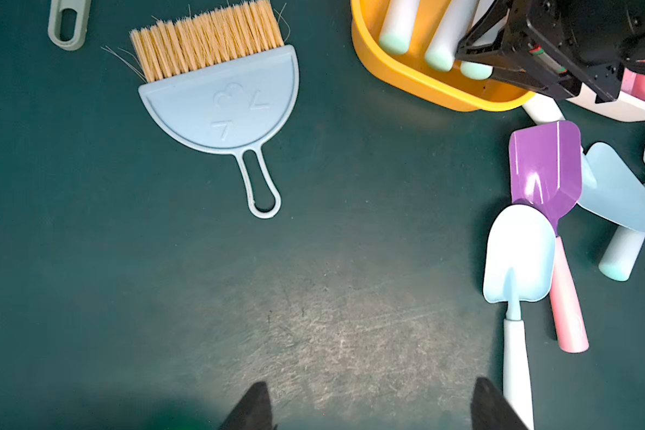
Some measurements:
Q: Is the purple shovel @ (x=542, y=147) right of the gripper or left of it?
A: right
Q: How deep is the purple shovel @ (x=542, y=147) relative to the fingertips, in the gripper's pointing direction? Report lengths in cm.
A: 24.4 centimeters
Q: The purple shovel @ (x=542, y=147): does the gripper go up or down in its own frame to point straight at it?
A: down
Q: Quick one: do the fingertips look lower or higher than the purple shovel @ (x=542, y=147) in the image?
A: lower
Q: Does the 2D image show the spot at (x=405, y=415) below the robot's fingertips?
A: yes
